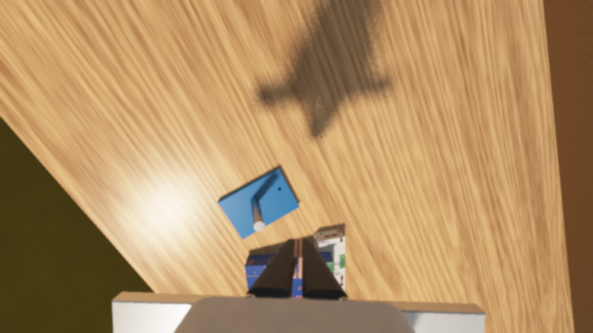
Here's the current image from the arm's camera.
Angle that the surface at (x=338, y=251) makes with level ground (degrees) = 0 deg
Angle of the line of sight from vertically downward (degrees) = 19 deg
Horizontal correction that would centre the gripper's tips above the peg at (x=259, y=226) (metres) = 0.025 m
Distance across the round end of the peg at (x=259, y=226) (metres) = 0.010 m
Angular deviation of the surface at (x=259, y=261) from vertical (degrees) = 2 deg
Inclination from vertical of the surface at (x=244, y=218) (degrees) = 90 deg
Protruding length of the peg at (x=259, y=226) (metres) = 0.064 m
